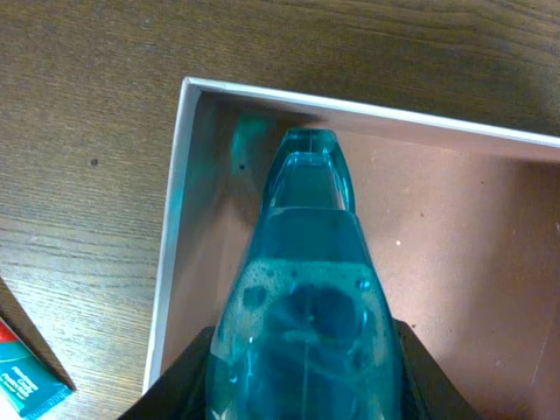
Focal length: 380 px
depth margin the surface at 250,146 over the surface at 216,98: 68 millimeters.
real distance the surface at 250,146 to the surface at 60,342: 172 millimeters.
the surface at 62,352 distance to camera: 237 millimeters.
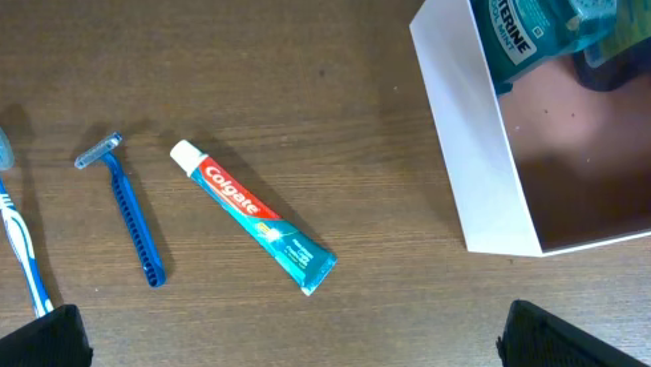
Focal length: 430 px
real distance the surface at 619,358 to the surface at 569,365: 8 millimeters.
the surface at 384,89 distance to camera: 349 millimeters.
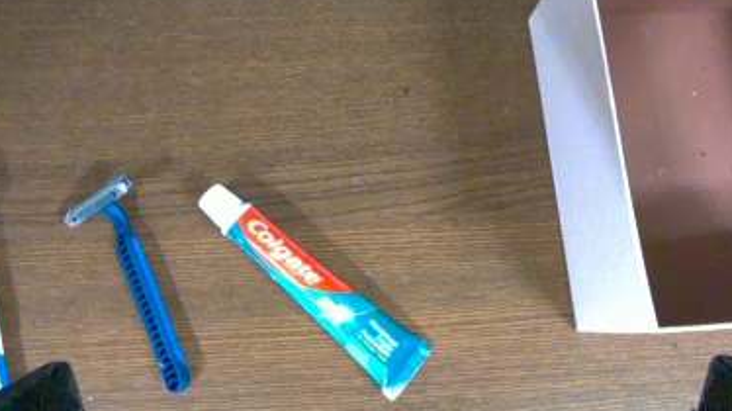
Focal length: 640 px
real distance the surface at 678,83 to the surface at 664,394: 183 millimeters.
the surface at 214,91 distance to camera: 370 millimeters.
